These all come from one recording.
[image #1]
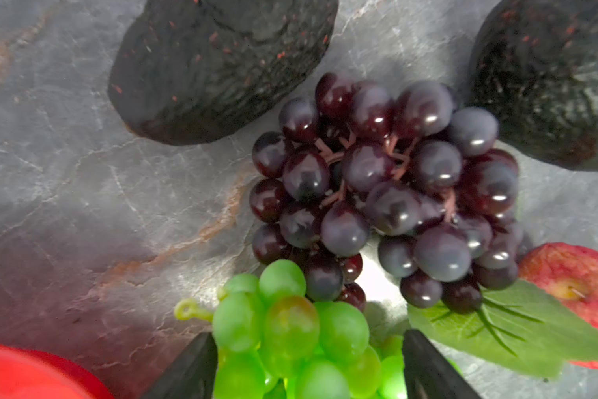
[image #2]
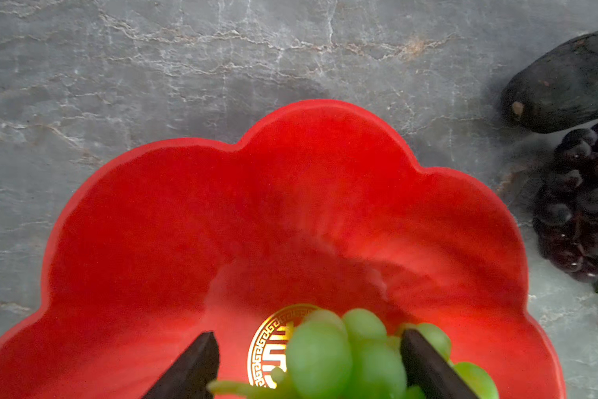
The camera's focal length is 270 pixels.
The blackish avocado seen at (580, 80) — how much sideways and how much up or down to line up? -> right: 16.8 centimetres, then up: 7.5 centimetres
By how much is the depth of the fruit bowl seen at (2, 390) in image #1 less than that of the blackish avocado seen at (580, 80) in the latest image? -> 3.0 centimetres
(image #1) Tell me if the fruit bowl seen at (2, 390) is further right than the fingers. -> no
